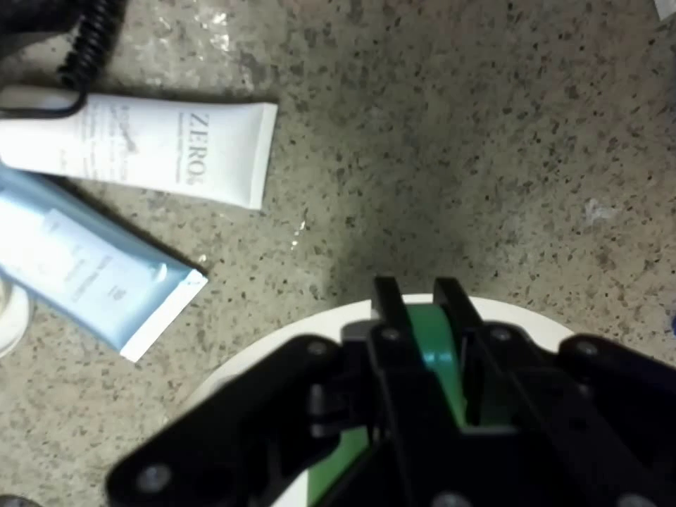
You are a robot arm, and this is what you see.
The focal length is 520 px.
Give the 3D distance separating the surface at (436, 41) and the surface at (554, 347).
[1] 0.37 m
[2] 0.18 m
2
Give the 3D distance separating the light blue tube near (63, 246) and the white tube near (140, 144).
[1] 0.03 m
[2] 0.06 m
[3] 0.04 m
2
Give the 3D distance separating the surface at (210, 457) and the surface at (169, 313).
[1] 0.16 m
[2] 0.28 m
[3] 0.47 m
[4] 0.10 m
1
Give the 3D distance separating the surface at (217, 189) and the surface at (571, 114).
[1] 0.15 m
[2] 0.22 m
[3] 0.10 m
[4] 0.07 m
1
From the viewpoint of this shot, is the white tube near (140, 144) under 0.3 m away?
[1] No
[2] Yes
2
